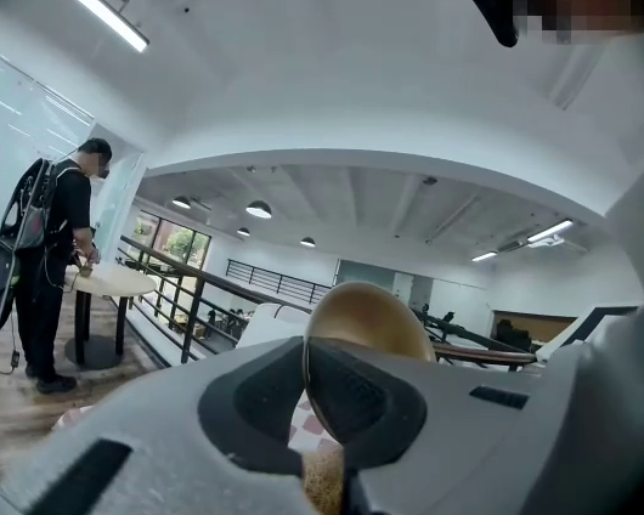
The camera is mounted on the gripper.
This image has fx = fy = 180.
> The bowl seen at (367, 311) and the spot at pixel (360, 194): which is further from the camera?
Checking the bowl seen at (367, 311) against the spot at pixel (360, 194), the farther from the camera turns out to be the spot at pixel (360, 194).
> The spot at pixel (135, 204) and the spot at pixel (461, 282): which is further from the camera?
Checking the spot at pixel (135, 204) against the spot at pixel (461, 282), the farther from the camera turns out to be the spot at pixel (461, 282).
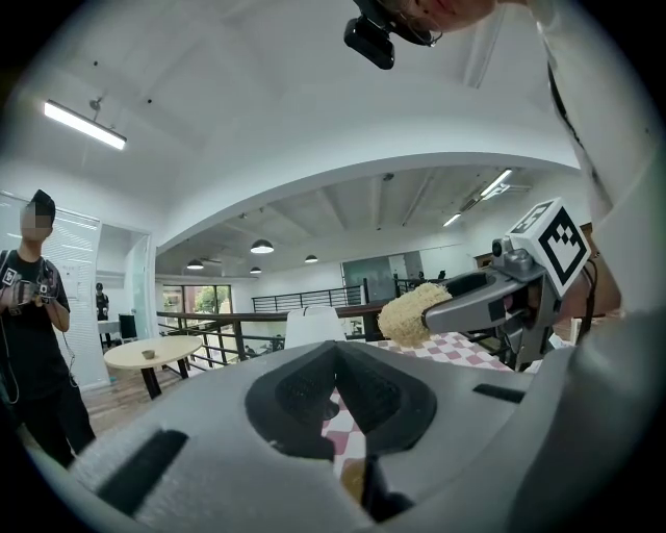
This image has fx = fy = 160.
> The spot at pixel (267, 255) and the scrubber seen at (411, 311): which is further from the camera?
Checking the spot at pixel (267, 255) against the scrubber seen at (411, 311), the farther from the camera turns out to be the spot at pixel (267, 255).
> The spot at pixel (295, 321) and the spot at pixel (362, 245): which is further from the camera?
Checking the spot at pixel (295, 321) against the spot at pixel (362, 245), the farther from the camera turns out to be the spot at pixel (362, 245).
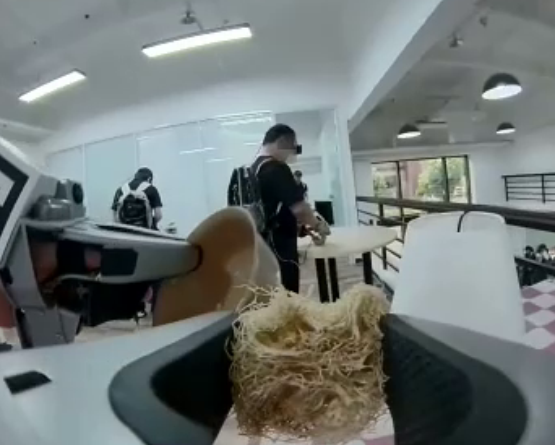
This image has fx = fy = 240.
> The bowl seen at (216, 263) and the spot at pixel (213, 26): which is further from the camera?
Checking the bowl seen at (216, 263) against the spot at pixel (213, 26), the farther from the camera turns out to be the spot at pixel (213, 26).
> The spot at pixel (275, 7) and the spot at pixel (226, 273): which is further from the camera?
Checking the spot at pixel (275, 7) against the spot at pixel (226, 273), the farther from the camera turns out to be the spot at pixel (275, 7).
